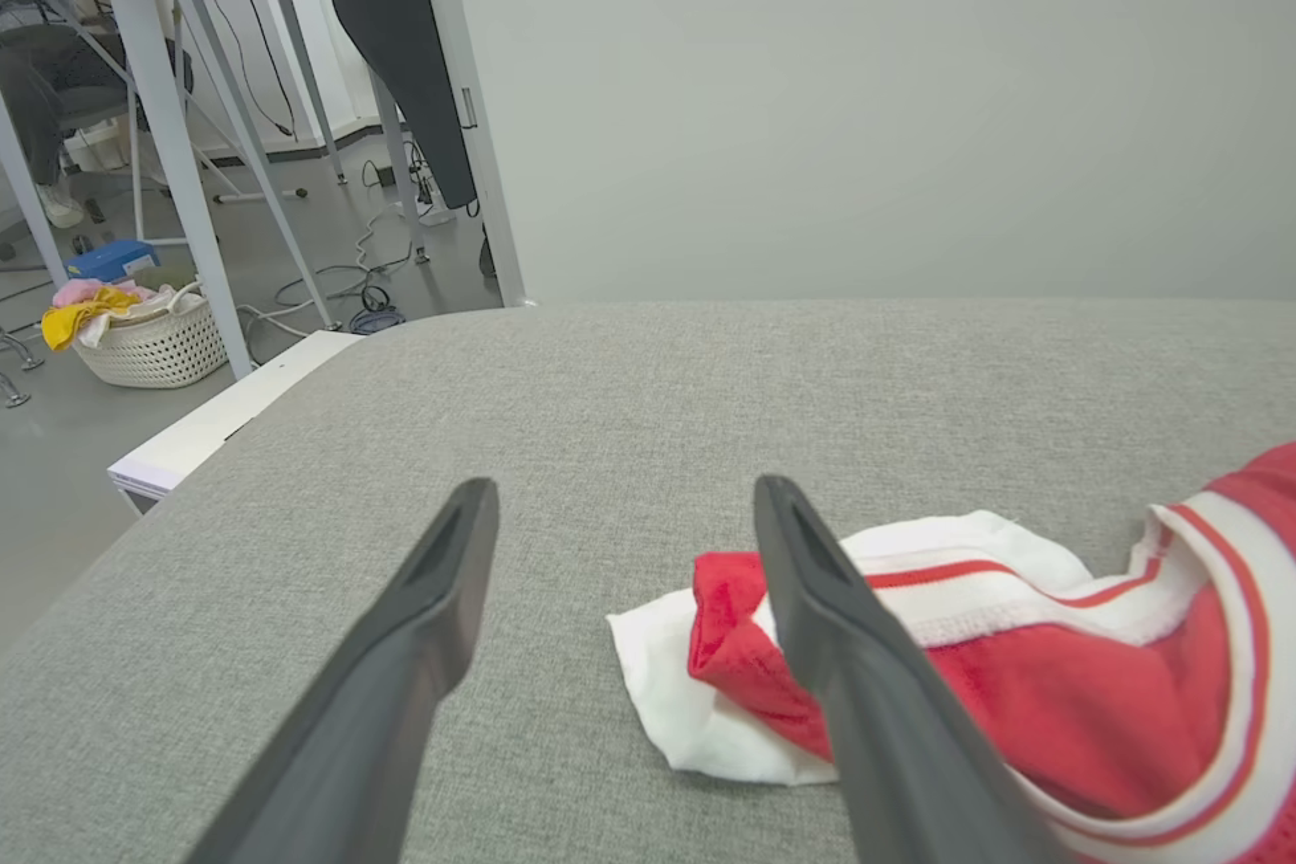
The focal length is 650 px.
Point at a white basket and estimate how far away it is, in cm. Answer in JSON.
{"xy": [159, 353], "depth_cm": 118.9}
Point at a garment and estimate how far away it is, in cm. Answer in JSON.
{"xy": [1202, 693], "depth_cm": 13.0}
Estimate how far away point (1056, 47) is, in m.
0.454
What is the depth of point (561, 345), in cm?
37.5
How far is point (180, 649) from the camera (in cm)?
23.6
